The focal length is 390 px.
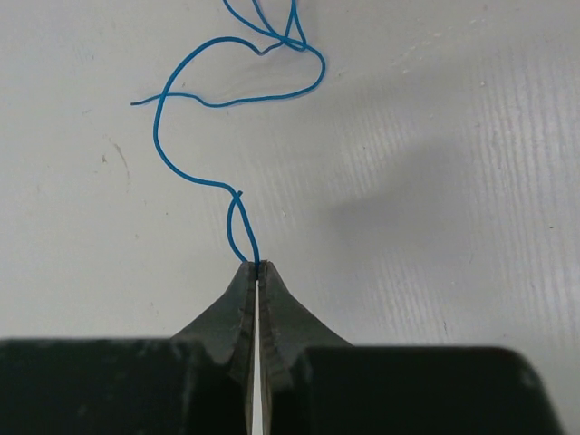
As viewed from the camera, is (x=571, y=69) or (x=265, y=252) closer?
(x=571, y=69)

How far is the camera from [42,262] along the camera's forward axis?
0.318 metres

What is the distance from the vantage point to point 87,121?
274mm

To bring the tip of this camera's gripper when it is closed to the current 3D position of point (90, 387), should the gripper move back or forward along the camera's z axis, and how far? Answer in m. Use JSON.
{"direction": "back", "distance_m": 0.120}

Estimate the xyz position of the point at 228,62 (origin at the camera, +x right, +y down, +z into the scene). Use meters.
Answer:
(-0.037, -0.092, 0.230)

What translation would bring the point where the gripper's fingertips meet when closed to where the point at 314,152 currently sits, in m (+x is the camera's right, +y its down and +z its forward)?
(0.026, -0.056, 0.074)

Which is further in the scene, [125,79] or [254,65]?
[125,79]

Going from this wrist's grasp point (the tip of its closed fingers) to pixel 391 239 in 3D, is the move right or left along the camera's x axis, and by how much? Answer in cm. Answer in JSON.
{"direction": "right", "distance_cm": 6.7}

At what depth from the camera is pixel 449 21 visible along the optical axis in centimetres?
19.0

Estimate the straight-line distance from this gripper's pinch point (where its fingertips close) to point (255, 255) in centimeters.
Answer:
9.9

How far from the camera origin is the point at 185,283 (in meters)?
0.270

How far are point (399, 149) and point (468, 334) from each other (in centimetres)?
10.5

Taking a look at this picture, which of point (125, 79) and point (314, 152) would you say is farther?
point (125, 79)

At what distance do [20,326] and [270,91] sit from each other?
1.046ft

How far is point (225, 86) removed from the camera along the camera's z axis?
0.234m

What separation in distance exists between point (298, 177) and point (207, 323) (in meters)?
0.154

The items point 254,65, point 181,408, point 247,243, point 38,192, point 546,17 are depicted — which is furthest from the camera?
point 38,192

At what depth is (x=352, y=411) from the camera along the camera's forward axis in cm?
2.9

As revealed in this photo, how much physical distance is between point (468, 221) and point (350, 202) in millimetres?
60

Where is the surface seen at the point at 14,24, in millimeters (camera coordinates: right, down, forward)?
(-209, -147, 281)

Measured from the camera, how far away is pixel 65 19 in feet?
0.866

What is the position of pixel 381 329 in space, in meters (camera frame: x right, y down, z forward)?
(0.052, 0.064, 0.228)

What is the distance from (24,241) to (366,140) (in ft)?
0.975

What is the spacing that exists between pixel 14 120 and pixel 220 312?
310mm

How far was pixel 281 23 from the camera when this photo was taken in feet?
0.708

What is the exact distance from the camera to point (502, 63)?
186 mm

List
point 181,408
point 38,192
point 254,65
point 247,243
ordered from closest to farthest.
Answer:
point 181,408 < point 254,65 < point 247,243 < point 38,192
